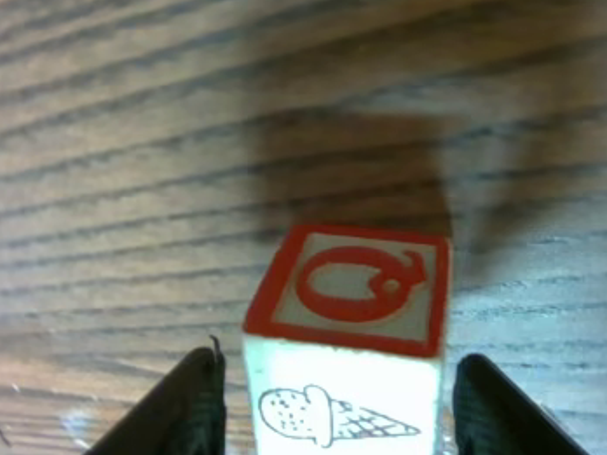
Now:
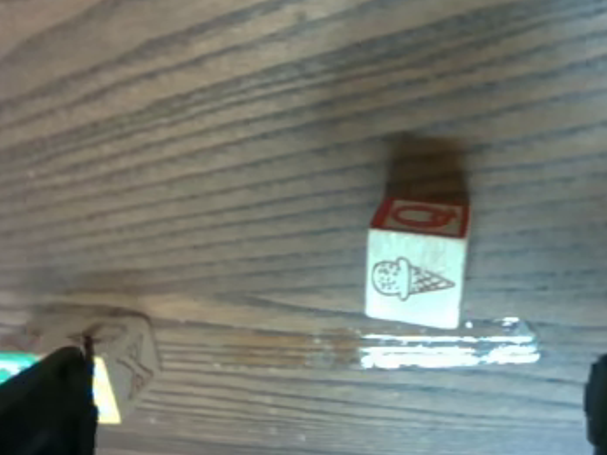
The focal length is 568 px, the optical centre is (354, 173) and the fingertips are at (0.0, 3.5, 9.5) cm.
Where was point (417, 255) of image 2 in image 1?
[343, 382]
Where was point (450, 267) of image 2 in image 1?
[412, 403]
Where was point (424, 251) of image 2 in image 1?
[357, 375]
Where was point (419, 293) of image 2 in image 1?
[353, 439]
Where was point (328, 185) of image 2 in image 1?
[193, 203]
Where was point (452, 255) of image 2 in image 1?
[413, 383]
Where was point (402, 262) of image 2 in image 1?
[314, 391]
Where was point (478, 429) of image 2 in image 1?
out of view
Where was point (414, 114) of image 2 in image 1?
[337, 71]
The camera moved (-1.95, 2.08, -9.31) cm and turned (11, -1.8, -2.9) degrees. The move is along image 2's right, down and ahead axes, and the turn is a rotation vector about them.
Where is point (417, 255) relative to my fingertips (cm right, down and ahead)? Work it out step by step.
Match in image 1: (343, 382)
Lens distortion: small
With the camera's turn undone = (343, 382) rotated by (-11, 1.8, 2.9) degrees = (346, 516)
Disparity in y = 516 - 255 = 261 px
Pixels from centre = 516 - 173 = 343 px
Depth = (focal length * move down - pixels from centre * move ahead) / disparity = (568 * 2.08 - 343 * (-9.31)) / 261 = (1181.44 - (-3193.33)) / 261 = 4374.77 / 261 = 16.8 cm
Right of the camera = (x - centre x) * depth / focal length = (417 - 354) * 16.8 / 568 = 1.9 cm
Down from the camera = (y - centre y) * depth / focal length = (255 - 173) * 16.8 / 568 = 2.4 cm
Offset = (right, down, depth) - fingertips = (1.9, 2.4, 16.8) - (0.0, 3.5, 9.5) = (1.9, -1.1, 7.3) cm
Between the fingers? no
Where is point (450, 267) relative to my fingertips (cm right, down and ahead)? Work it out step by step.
Match in image 1: (412, 403)
Lens distortion: small
With the camera's turn undone = (412, 403) rotated by (-11, 1.8, 2.9) degrees = (421, 547)
Disparity in y = 547 - 267 = 280 px
Pixels from centre = 547 - 173 = 374 px
Depth = (focal length * move down - pixels from centre * move ahead) / disparity = (568 * 2.08 - 374 * (-9.31)) / 280 = (1181.44 - (-3481.94)) / 280 = 4663.38 / 280 = 16.7 cm
Right of the camera = (x - centre x) * depth / focal length = (450 - 354) * 16.7 / 568 = 2.8 cm
Down from the camera = (y - centre y) * depth / focal length = (267 - 173) * 16.7 / 568 = 2.8 cm
Offset = (right, down, depth) - fingertips = (2.8, 2.8, 16.7) - (0.0, 3.5, 9.5) = (2.8, -0.7, 7.2) cm
Between the fingers? no
